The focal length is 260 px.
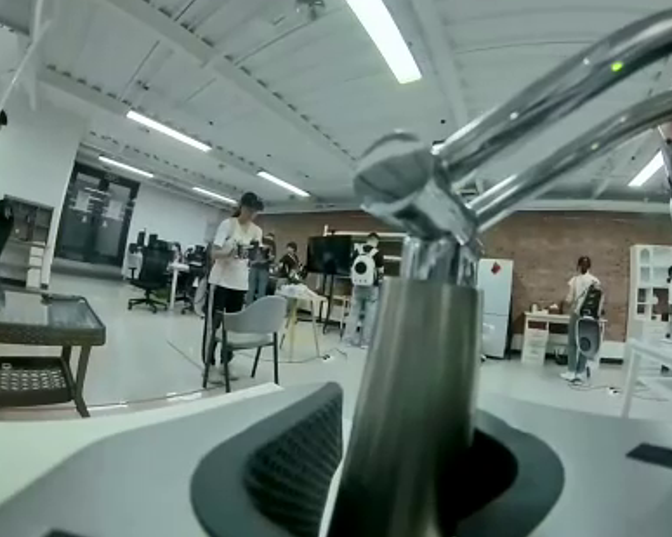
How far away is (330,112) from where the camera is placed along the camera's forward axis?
2.824 metres

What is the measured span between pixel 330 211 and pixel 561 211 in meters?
4.239

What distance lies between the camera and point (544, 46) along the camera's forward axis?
1.209 m

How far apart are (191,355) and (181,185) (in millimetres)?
3940

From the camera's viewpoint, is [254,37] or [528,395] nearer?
[254,37]

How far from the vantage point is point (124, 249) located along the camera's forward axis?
15.211 feet

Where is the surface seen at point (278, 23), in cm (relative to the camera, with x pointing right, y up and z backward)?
(-45.4, 169.7, -138.9)

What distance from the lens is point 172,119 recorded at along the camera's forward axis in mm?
3261

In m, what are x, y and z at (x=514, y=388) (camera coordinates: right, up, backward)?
(1.847, -1.316, -2.283)

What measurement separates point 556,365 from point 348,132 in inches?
174.05

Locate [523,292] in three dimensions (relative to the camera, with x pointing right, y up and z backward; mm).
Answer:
(3092, -458, -3703)

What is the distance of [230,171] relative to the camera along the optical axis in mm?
4814

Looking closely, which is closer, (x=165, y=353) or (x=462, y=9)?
(x=462, y=9)

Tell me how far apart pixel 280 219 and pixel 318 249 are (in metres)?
1.209

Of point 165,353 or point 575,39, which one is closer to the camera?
point 575,39

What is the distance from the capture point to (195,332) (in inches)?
126.44

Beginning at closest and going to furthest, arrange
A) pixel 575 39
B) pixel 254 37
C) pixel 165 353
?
pixel 575 39
pixel 254 37
pixel 165 353

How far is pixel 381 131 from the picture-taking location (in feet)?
10.064

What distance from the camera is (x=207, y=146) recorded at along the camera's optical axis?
3388 mm

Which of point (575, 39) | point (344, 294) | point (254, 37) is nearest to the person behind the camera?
point (575, 39)

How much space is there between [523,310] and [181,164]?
22.739ft

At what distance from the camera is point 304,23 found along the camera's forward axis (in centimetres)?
159.0

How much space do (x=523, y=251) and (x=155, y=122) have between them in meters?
5.789
